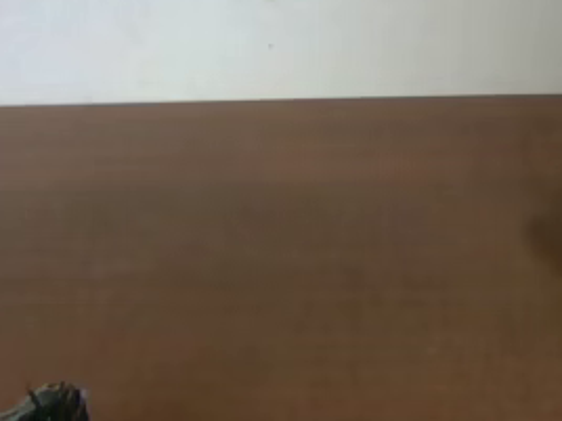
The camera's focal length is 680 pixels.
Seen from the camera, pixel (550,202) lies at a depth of 440 mm.
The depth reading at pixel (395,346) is 345 mm.
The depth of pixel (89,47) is 635 mm.
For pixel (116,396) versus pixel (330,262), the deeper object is pixel (330,262).
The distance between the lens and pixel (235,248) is 438 mm.
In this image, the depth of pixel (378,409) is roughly 313 mm.
